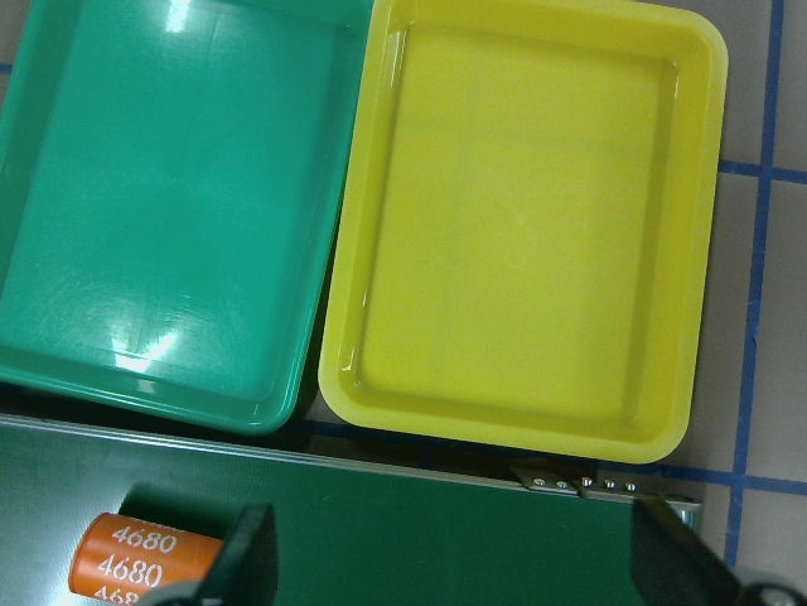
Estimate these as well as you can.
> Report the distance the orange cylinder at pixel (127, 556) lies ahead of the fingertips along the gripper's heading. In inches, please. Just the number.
6.7
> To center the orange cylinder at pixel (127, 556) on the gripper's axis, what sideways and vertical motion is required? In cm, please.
17.5 left, then 10.9 down
